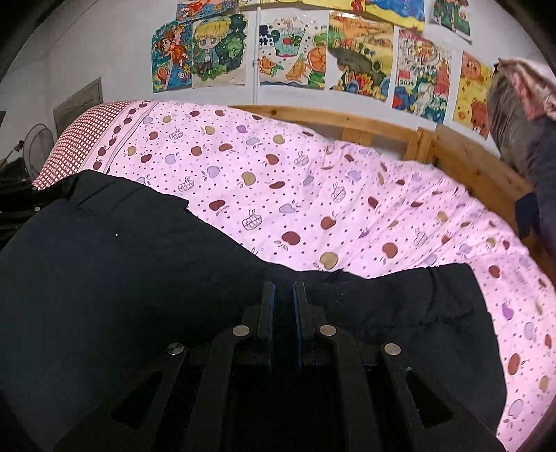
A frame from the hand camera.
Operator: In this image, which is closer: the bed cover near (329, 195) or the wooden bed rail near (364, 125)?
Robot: The bed cover
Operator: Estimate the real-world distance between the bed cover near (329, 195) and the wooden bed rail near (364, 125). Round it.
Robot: About 59 centimeters
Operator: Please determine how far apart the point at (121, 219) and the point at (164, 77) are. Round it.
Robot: About 95 centimeters
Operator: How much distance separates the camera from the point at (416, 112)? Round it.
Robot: About 61 centimeters
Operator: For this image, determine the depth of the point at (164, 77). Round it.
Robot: About 67 centimeters
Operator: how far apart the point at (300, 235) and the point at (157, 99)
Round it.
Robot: About 102 centimeters
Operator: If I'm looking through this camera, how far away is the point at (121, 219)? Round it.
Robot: About 15 centimeters
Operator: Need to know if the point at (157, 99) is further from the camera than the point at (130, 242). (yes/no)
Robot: Yes
